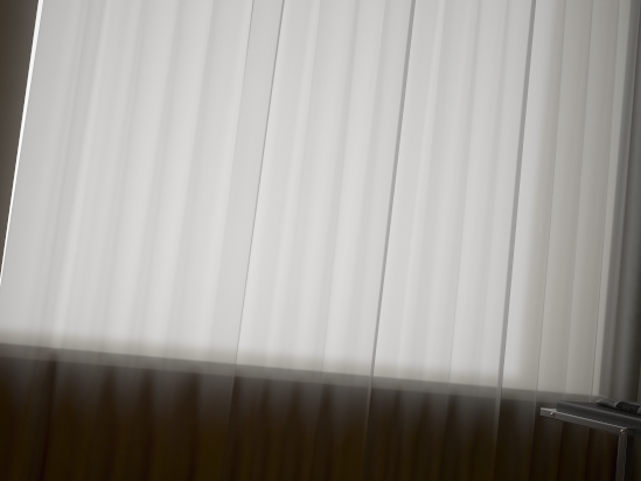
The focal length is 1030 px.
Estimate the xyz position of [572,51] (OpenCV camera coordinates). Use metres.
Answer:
(0.85, -0.64, 3.58)

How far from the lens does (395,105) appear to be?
3.26m

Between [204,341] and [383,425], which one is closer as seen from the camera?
[204,341]

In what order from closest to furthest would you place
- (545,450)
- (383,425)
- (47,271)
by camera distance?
(47,271) → (383,425) → (545,450)

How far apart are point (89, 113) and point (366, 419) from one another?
4.10 ft

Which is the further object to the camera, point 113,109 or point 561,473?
point 561,473

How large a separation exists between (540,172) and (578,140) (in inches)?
6.9

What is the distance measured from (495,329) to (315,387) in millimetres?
662

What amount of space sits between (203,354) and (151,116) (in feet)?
2.34

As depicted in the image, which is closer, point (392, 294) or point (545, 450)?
point (392, 294)

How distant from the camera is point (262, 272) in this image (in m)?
3.09

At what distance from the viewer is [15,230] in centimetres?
279

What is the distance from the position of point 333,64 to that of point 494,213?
0.72 metres

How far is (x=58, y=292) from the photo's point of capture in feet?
9.38

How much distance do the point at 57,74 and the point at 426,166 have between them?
47.7 inches

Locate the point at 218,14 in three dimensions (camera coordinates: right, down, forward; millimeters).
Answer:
(-300, -669, 3008)

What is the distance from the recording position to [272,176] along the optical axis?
3.11 m

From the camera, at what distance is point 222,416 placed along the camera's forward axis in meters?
3.01

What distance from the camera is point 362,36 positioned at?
10.6ft

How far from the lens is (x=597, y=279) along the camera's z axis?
11.7 ft

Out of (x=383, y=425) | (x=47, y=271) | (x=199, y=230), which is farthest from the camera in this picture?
(x=383, y=425)

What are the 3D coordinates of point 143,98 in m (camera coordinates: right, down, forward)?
(-0.51, -0.41, 2.94)

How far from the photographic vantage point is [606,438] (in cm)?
359
